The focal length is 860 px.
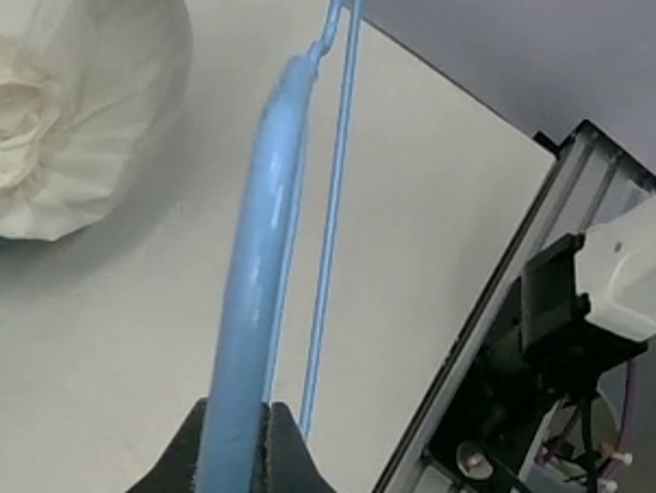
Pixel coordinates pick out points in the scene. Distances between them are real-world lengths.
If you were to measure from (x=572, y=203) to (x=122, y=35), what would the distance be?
1.498ft

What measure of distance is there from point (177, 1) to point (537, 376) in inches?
13.89

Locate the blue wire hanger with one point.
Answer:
(263,246)

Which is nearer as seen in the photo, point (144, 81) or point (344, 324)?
point (144, 81)

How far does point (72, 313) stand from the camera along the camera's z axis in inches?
22.46

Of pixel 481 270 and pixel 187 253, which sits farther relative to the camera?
pixel 481 270

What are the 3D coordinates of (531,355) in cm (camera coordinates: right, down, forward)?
(13.3, 7.2, 56.5)

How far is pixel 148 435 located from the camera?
54.5 centimetres

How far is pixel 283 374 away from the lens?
605 mm

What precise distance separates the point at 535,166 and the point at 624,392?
230mm

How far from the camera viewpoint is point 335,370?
624 mm

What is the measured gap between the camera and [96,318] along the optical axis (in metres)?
0.575

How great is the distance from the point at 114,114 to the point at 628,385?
1.511 ft

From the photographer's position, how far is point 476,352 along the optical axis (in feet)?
2.188

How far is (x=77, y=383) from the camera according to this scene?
1.790 feet

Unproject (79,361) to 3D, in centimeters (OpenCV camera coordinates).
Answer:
(-16.5, 7.6, 55.4)

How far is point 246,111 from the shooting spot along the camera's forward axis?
725mm
